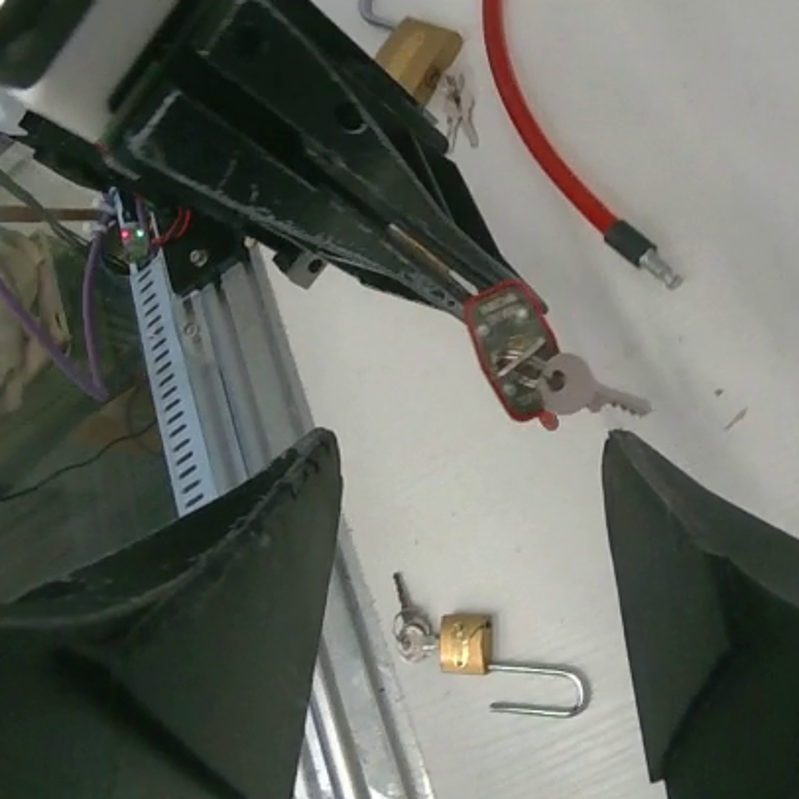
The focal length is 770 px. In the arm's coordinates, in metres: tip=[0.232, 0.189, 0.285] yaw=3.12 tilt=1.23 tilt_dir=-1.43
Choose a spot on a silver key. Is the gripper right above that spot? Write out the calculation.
Silver key: at (571, 388)
Going straight down, the gripper lands at: (701, 539)
Gap right in the picture ≈ 0.011 m (measured in the arm's xy plane; from this camera angle, the point appears left of the landing spot)
Gap up in the picture ≈ 0.018 m
Picture right, in the arm's axes = (cos(yaw), sin(yaw)) = (cos(3.12), sin(3.12)) = (-1.000, 0.022)
Picture up, in the arm's axes = (-sin(yaw), cos(yaw)) = (-0.022, -1.000)
Move = gap right × picture right + gap up × picture up = 0.011 × (-1.000, 0.022) + 0.018 × (-0.022, -1.000) = (-0.011, -0.018) m
New position = tip + move = (0.232, 0.189) + (-0.011, -0.018) = (0.221, 0.171) m
Distance to move = √((-0.011)² + (-0.018)²) = 0.021 m
Lined up (within 0.02 m)? 0.021 ≥ 0.02, so no
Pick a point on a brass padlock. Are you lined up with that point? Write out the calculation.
Brass padlock: at (463, 632)
Going straight down, the gripper lands at: (701, 539)
Gap right in the picture ≈ -0.126 m
Gap up in the picture ≈ -0.045 m
Picture right, in the arm's axes = (cos(yaw), sin(yaw)) = (cos(3.12), sin(3.12)) = (-1.000, 0.022)
Picture up, in the arm's axes = (-sin(yaw), cos(yaw)) = (-0.022, -1.000)
Move = gap right × picture right + gap up × picture up = -0.126 × (-1.000, 0.022) + (-0.045) × (-0.022, -1.000) = (0.127, 0.042) m
New position = tip + move = (0.232, 0.189) + (0.127, 0.042) = (0.359, 0.231) m
Distance to move = √(0.127² + 0.042²) = 0.134 m
Lined up (within 0.02 m)? 0.134 ≥ 0.02, so no
